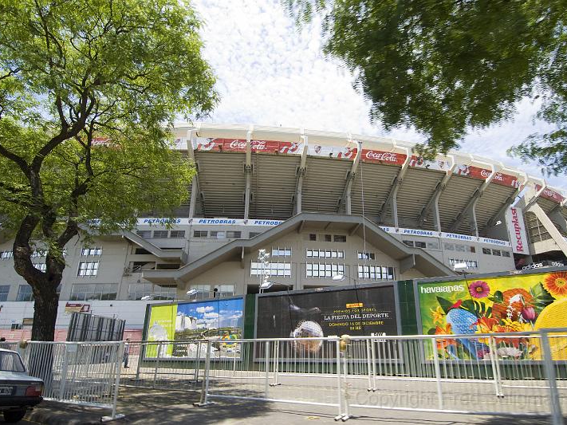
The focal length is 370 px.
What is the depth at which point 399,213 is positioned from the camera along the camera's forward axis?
44.5m

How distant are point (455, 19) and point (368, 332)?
39.6 ft

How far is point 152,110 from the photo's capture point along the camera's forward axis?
11.0 meters

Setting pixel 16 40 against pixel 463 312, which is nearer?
pixel 16 40

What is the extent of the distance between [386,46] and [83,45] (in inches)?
374

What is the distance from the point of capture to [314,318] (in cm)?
1540

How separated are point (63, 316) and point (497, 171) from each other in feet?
163

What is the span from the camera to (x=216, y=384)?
10.0 meters

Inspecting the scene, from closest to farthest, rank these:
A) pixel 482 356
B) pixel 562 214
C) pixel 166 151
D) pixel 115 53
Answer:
pixel 482 356, pixel 115 53, pixel 166 151, pixel 562 214

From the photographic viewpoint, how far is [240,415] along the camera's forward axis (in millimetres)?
6527

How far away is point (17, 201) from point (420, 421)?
1071cm

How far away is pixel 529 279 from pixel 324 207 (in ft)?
103

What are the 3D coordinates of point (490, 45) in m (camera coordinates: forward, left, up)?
(4.37, -2.48, 2.00)

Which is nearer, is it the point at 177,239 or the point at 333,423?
the point at 333,423

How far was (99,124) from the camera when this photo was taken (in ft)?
38.0

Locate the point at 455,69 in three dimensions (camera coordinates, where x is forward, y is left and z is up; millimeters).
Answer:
(4997, -2364, 1956)

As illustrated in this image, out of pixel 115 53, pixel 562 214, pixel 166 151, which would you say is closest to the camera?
pixel 115 53

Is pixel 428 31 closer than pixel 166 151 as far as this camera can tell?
Yes

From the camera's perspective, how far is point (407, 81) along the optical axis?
547 centimetres

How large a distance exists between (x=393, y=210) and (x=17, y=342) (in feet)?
119

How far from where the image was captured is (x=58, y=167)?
1284 centimetres

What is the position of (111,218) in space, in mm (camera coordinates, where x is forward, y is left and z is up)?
(12121, 5547, -207)

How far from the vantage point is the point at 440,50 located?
4935 millimetres
